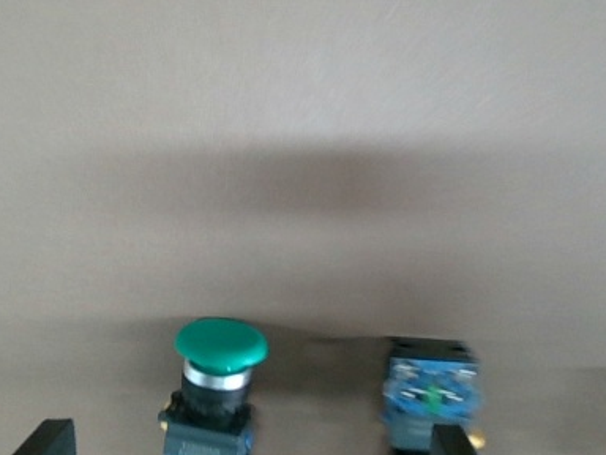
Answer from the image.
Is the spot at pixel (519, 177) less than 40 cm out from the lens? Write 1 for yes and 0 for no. 1
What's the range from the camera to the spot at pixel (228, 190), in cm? 26.6 cm
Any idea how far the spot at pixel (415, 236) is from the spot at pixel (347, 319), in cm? 4.7 cm
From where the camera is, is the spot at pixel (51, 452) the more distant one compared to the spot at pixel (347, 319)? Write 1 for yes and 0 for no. 0
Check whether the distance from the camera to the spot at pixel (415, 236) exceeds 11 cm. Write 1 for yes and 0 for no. 1
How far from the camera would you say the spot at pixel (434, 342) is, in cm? 26.4 cm
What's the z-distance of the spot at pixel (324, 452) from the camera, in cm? 28.2 cm
